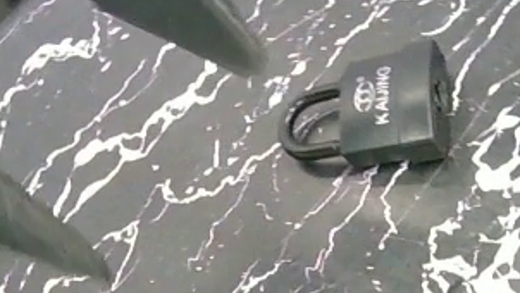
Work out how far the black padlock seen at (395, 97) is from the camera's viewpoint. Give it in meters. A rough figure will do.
0.31 m, roughly.
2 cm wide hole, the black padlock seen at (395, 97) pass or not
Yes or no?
No
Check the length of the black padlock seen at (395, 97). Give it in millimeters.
87 mm or so.
